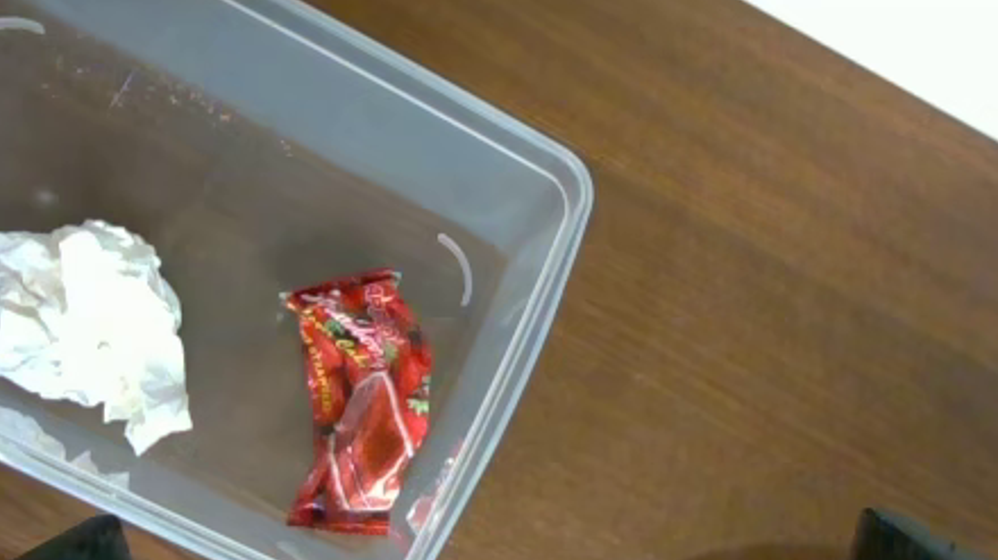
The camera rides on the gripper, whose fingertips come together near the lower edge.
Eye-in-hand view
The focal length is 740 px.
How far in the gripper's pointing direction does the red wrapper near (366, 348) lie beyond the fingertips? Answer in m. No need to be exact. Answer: 0.21m
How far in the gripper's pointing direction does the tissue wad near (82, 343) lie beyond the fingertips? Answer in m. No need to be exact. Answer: 0.18m
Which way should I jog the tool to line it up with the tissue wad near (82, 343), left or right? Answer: left
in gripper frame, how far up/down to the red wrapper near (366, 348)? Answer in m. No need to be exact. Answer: down 0.09m
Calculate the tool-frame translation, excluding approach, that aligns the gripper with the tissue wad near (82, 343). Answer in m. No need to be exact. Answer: left 0.17m, then down 0.08m
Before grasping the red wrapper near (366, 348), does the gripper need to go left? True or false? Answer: true
